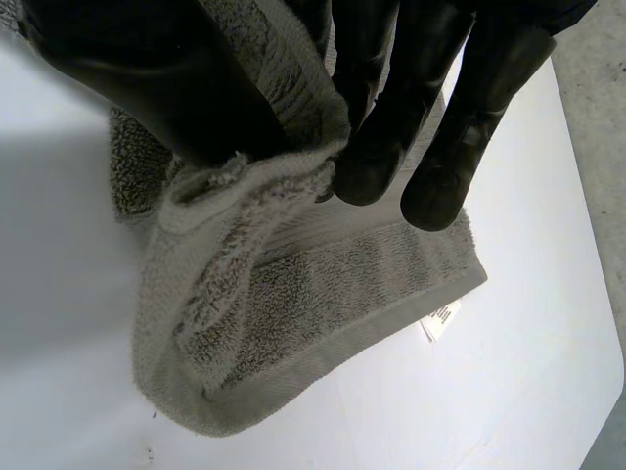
**Estimate the camera's range to the surface at 539,268.
Options: 42.4cm | 11.3cm | 21.9cm**
42.4cm

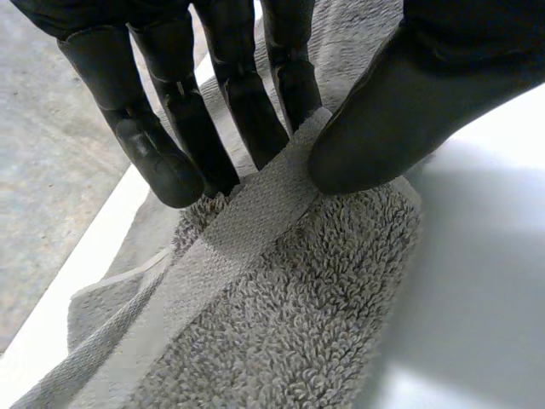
**Estimate the camera's range to the surface at 28,76.
Options: 53.2cm | 37.7cm**
53.2cm

